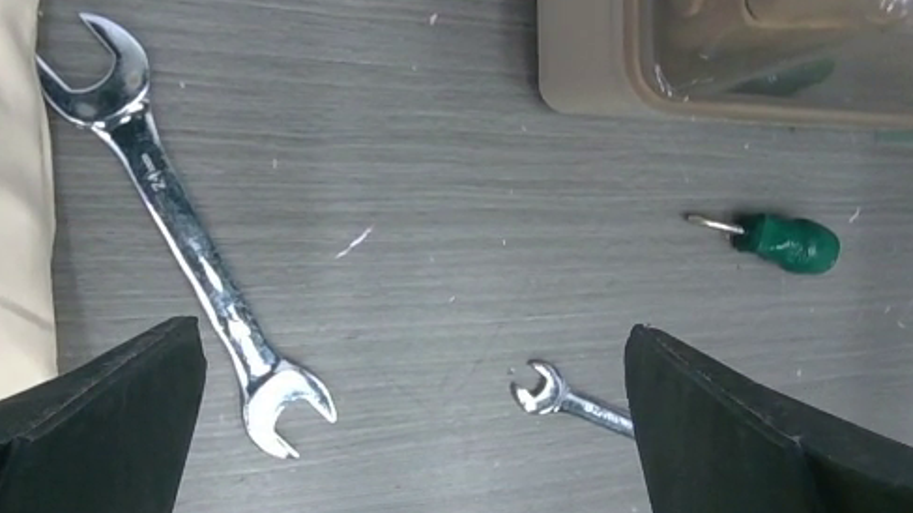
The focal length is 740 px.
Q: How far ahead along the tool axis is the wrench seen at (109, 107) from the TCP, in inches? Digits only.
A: 7
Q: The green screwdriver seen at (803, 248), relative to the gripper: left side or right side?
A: right
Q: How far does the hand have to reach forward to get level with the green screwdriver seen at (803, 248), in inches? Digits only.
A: 8
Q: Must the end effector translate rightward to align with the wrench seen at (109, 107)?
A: no
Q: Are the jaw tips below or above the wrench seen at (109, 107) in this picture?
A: below
